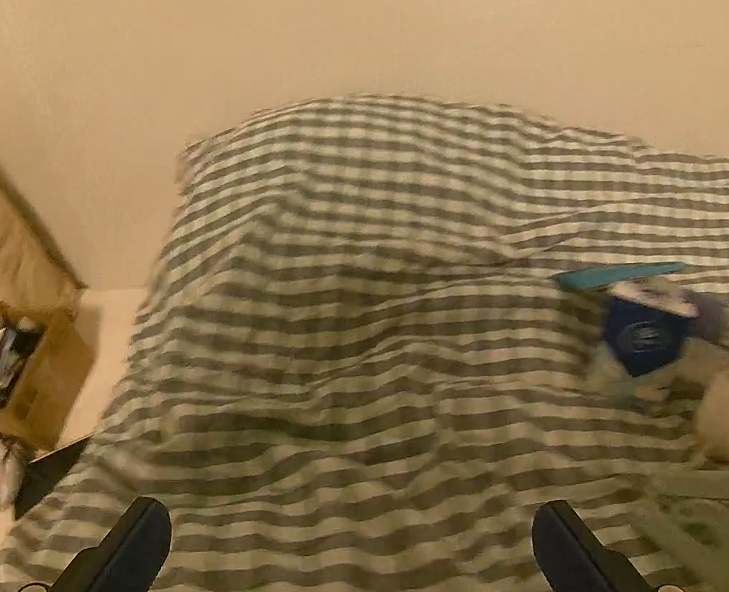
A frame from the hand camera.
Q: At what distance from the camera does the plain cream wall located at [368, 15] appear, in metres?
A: 0.365 m.
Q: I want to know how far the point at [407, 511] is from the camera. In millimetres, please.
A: 171 mm.
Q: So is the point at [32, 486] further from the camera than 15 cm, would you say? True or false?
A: True.
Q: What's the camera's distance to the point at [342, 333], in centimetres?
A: 28.4 cm.
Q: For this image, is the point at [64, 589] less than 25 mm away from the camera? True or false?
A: False.
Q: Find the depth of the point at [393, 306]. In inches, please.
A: 11.6 in.
